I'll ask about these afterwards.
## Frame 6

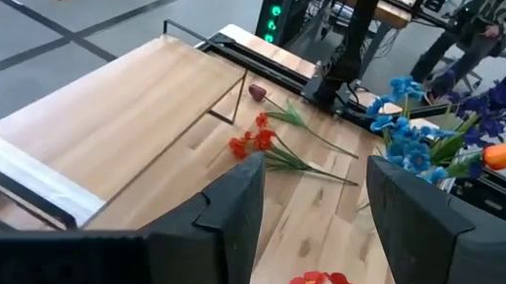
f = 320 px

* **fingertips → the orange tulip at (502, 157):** 426 mm
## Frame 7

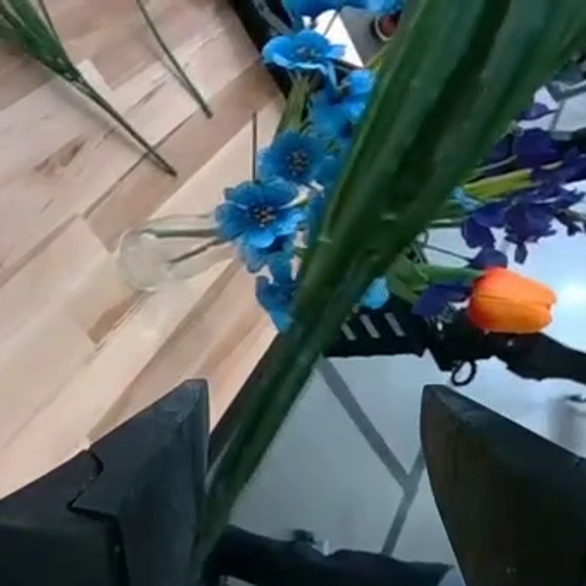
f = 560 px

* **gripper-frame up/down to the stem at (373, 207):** 41 mm up
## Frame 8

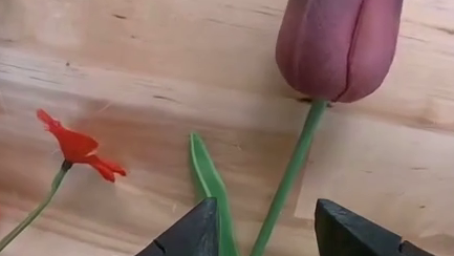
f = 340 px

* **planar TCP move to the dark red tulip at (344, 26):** 17 mm right; 55 mm up
